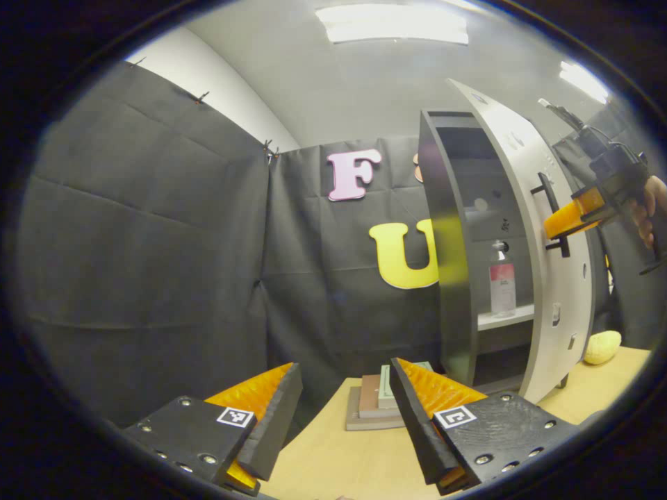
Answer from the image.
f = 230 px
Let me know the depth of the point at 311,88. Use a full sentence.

The estimated depth of the point at 311,88 from the camera is 1822 mm.

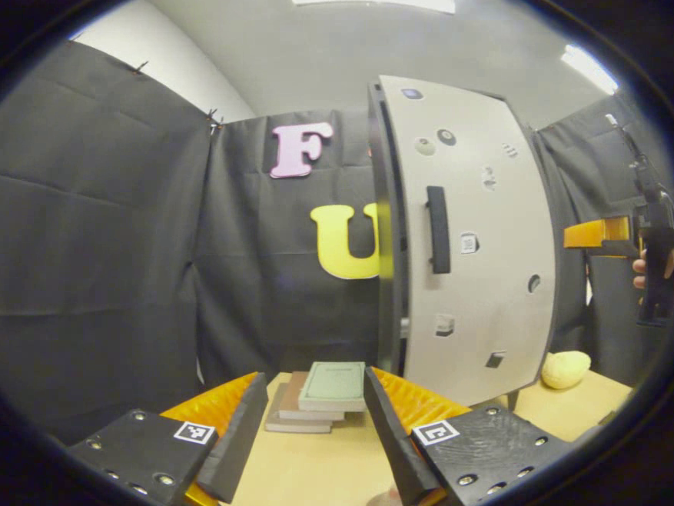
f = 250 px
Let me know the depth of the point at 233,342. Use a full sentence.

The estimated depth of the point at 233,342 from the camera is 1008 mm.

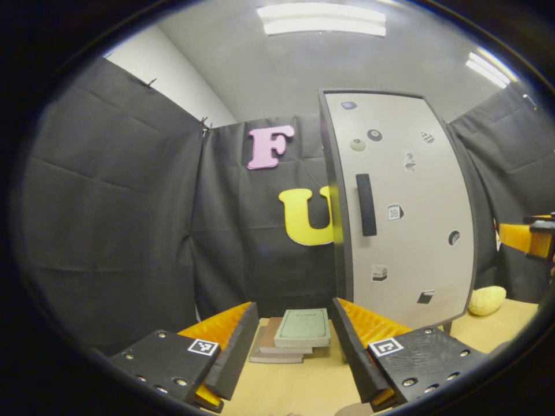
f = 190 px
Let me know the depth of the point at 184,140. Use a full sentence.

The estimated depth of the point at 184,140 from the camera is 1098 mm.

